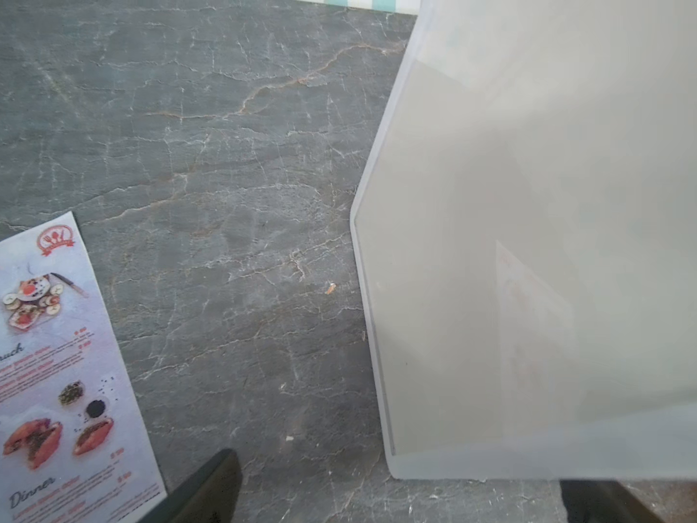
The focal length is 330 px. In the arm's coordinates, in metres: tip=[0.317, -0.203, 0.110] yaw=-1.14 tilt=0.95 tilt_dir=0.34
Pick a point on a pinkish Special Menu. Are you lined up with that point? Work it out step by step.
Pinkish Special Menu: at (40, 459)
Where the gripper would land if it went straight down: (374, 466)
Error right in the image ≈ -0.176 m
Error up in the image ≈ 0.004 m
Image right, in the arm's axes = (cos(yaw), sin(yaw)) = (cos(-1.14), sin(-1.14)) = (0.418, -0.909)
Image up, in the arm's axes = (-sin(yaw), cos(yaw)) = (0.909, 0.418)
Move = error right * image right + error up * image up = -0.176 * (0.418, -0.909) + 0.004 * (0.909, 0.418) = (-0.070, 0.162) m
New position = tip + move = (0.317, -0.203) + (-0.070, 0.162) = (0.247, -0.041) m
Distance to move = sqrt((-0.070)^2 + 0.162^2) = 0.176 m
Lined up (within 0.02 m)? 0.176 >= 0.02, so no
